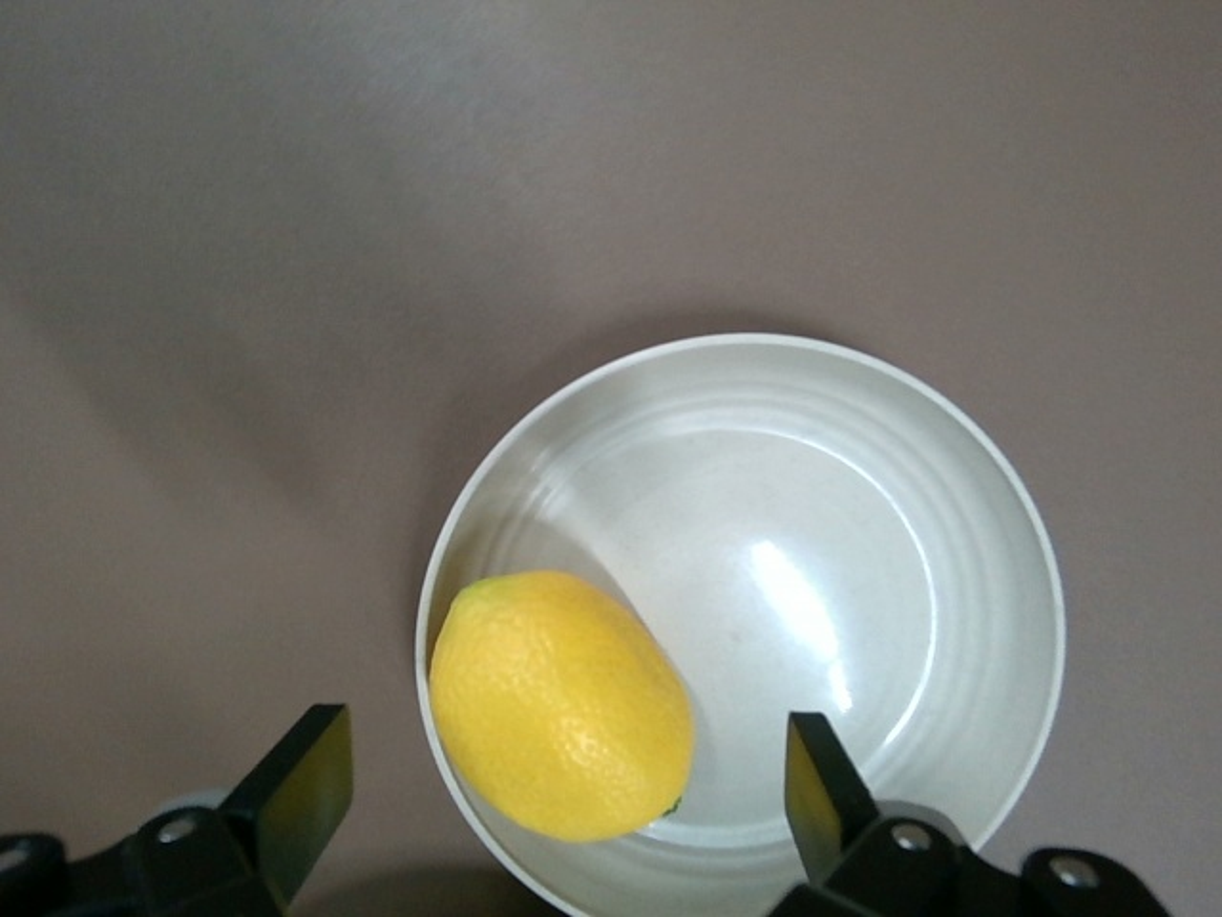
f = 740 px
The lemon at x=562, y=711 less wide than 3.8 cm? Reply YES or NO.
NO
